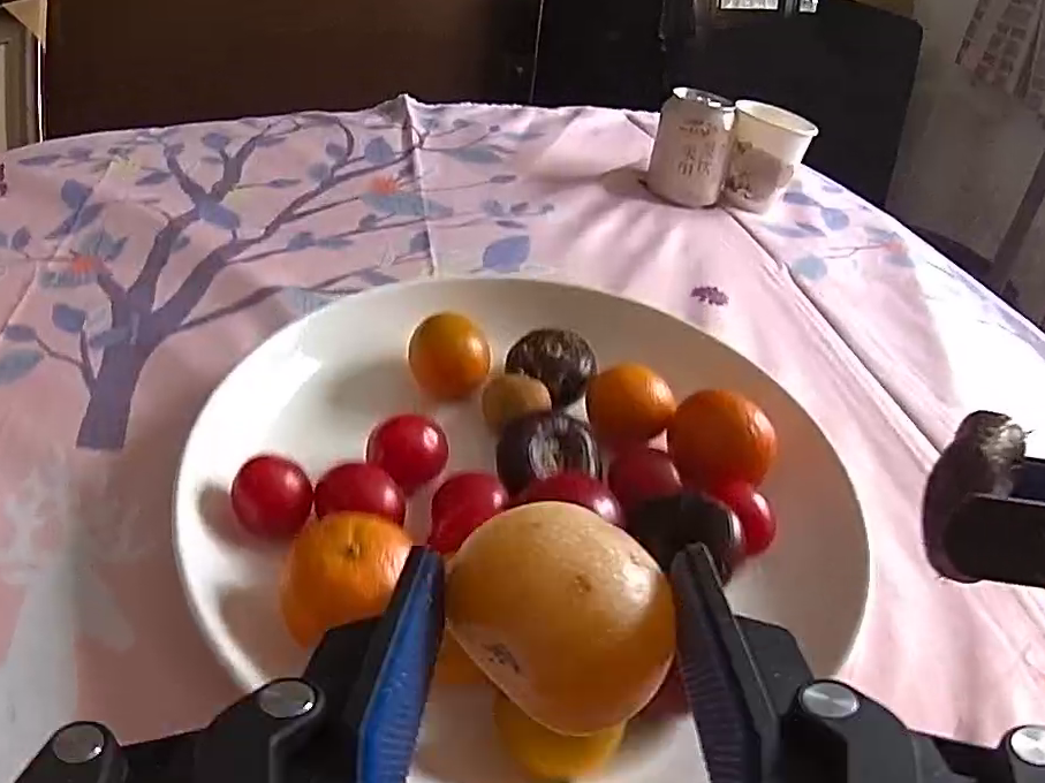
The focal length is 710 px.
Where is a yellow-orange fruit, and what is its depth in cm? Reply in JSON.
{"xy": [562, 633], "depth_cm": 11.4}
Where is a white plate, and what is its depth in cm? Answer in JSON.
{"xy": [254, 427], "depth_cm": 25.8}
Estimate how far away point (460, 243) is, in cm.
45.5
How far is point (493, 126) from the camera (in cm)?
63.7
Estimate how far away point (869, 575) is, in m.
0.231
